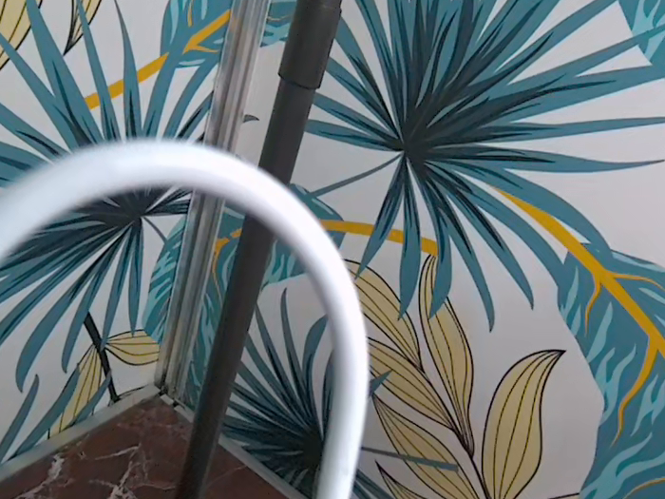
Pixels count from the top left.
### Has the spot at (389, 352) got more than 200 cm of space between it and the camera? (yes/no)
no

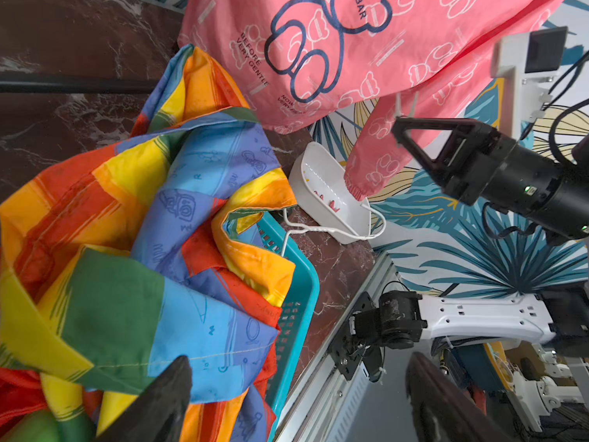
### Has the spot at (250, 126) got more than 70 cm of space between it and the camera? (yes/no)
no

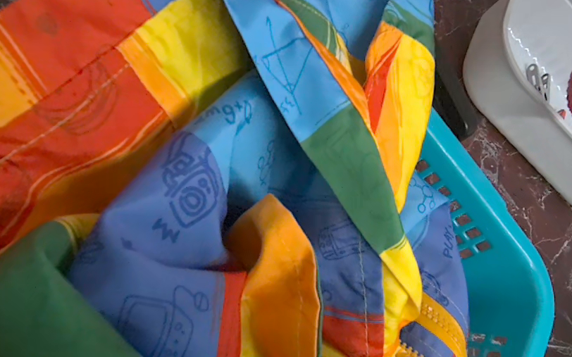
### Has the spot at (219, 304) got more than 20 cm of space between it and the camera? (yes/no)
no

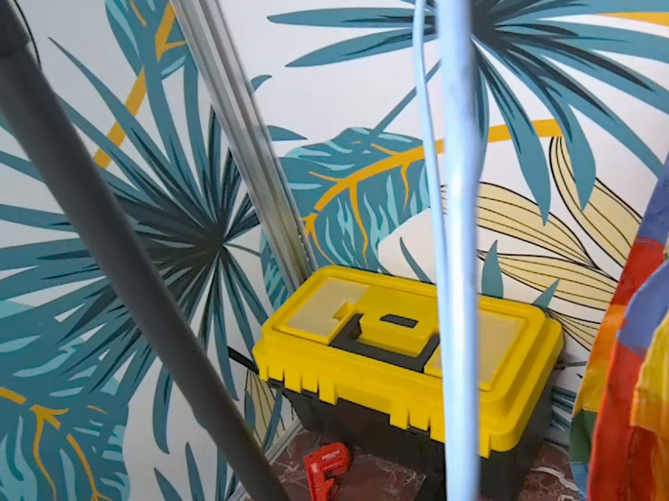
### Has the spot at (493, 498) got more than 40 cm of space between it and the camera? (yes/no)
yes

